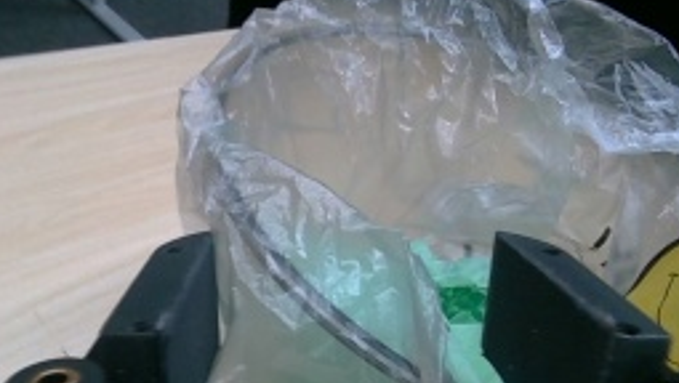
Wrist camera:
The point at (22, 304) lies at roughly 0.260 m from the camera.
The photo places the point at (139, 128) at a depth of 0.398 m.
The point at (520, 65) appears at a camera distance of 0.191 m.
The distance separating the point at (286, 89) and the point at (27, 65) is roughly 0.341 m.
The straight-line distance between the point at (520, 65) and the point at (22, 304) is 0.237 m.
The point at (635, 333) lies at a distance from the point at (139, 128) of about 0.376 m.
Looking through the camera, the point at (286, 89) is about 0.172 m away.
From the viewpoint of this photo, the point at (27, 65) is 0.426 m away.
